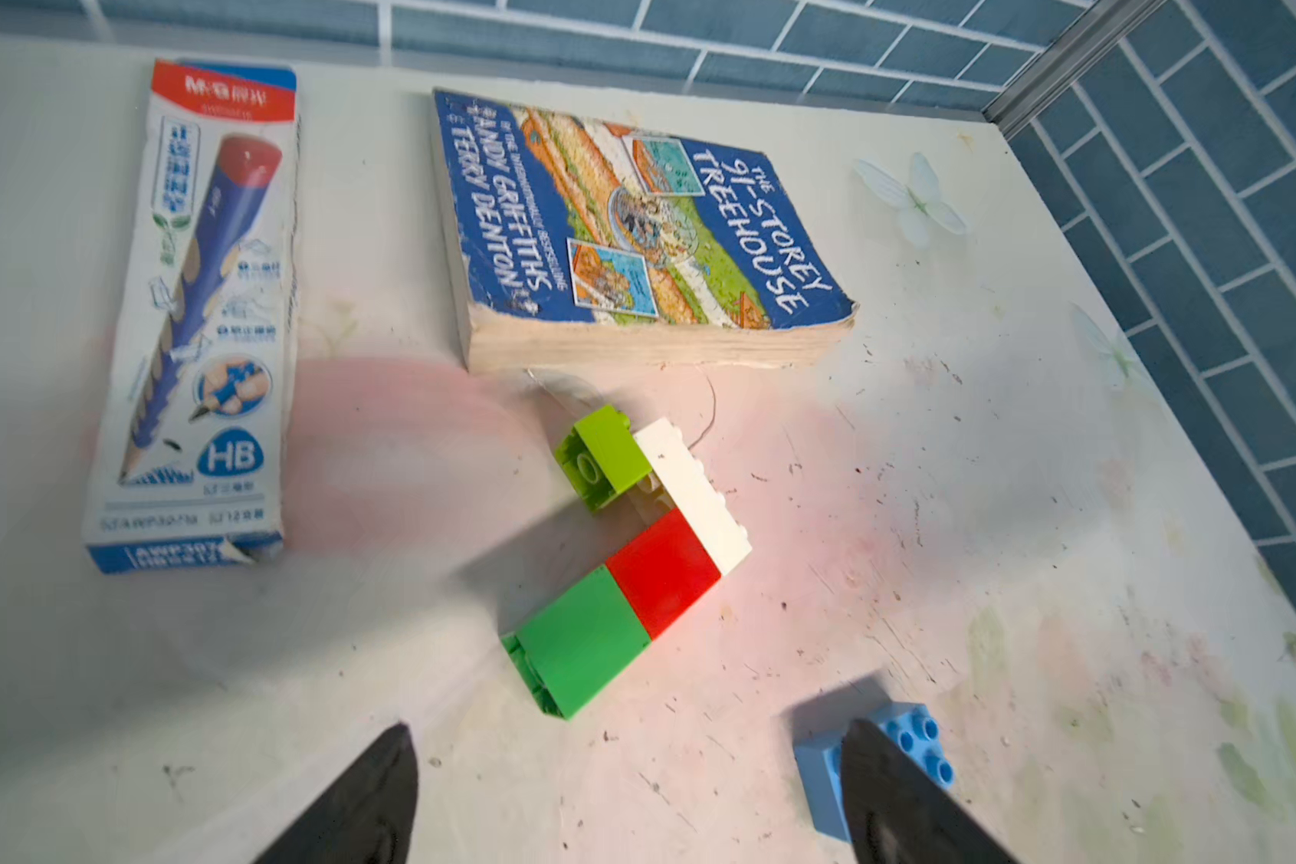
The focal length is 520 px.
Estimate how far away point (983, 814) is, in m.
0.25
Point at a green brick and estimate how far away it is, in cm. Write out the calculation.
Pixel: (585, 635)
Edges: (550, 605), (606, 683)
Size in pixels = sqrt((606 - 550)^2 + (683 - 605)^2) = 96 px
Physical size: about 3.1 cm
Depth = focal length * physical size / size in pixels = 520 * 3.1 / 96 = 16.8 cm
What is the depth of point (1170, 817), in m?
0.30
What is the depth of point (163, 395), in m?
0.17
